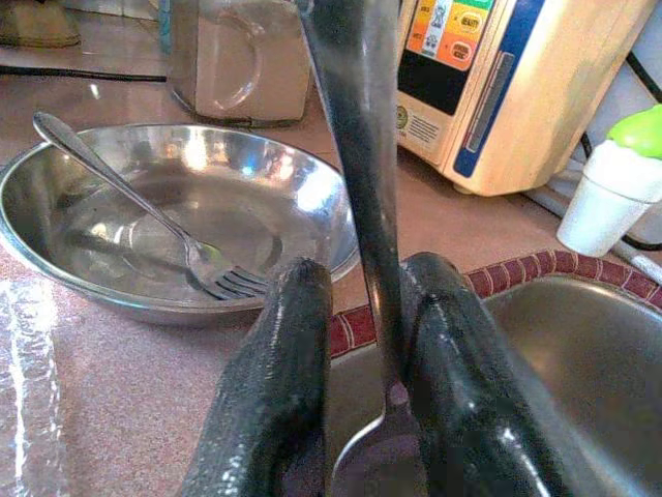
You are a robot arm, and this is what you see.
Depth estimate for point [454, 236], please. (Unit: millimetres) 304 millimetres
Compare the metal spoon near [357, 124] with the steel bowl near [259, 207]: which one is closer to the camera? The metal spoon
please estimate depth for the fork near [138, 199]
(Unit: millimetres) 223 millimetres
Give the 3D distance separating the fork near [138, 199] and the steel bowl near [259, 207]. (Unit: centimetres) 7.1 centimetres
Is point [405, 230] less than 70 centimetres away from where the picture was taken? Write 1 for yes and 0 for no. 1
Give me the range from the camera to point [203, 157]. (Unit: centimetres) 27.3 centimetres
